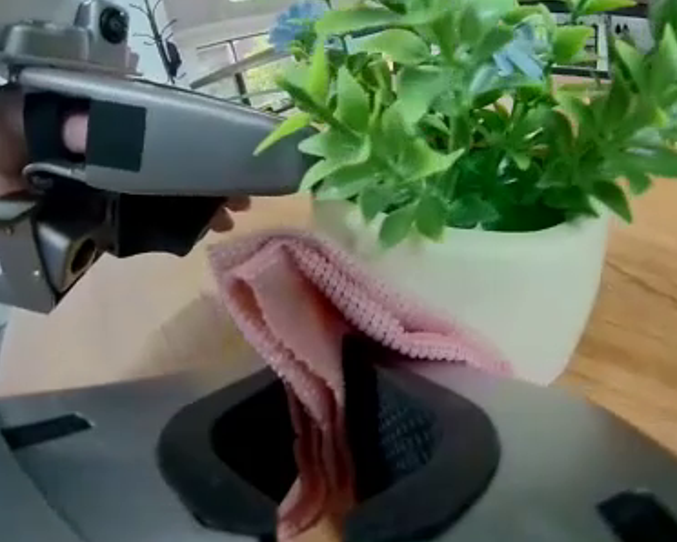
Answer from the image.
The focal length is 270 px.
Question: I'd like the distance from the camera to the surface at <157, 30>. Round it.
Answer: 132 cm

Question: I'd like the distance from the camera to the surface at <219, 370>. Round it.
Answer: 9 cm

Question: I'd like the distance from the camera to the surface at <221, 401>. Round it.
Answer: 7 cm

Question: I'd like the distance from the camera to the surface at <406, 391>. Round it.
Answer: 8 cm

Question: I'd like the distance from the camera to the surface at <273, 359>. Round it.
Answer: 9 cm

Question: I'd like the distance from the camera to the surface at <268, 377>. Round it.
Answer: 8 cm

